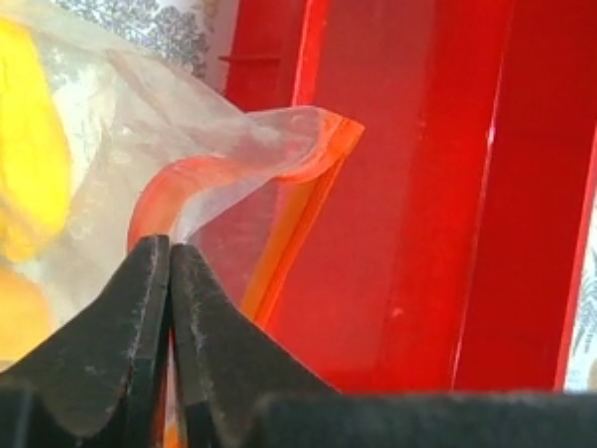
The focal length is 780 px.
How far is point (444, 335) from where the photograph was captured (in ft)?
1.97

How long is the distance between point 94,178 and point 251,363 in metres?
0.21

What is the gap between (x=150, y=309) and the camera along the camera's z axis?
10.4 centimetres

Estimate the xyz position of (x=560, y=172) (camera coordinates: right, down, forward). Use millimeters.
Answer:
(178, -37, 571)

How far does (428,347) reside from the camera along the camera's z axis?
1.927 feet

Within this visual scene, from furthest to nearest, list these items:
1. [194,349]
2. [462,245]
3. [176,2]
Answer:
[462,245] → [176,2] → [194,349]

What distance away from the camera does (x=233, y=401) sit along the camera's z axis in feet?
0.25

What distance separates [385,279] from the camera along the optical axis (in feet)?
1.78

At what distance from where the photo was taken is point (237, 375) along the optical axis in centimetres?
8.4

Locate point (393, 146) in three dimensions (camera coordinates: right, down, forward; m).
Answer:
(0.061, -0.052, 0.528)

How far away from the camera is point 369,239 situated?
1.726 feet

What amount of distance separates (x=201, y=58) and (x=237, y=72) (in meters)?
0.02

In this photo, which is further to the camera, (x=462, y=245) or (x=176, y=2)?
(x=462, y=245)

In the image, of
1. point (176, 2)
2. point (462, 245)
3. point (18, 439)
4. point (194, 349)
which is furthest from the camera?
point (462, 245)

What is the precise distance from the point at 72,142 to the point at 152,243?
0.499 feet

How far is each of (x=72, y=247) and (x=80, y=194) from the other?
20 mm

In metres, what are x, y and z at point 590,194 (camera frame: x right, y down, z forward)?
(0.195, -0.022, 0.564)

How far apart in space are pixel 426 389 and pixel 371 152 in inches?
7.43

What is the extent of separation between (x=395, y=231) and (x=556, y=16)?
196 millimetres

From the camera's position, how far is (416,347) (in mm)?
578

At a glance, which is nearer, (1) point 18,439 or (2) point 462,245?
(1) point 18,439

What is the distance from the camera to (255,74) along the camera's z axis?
401mm
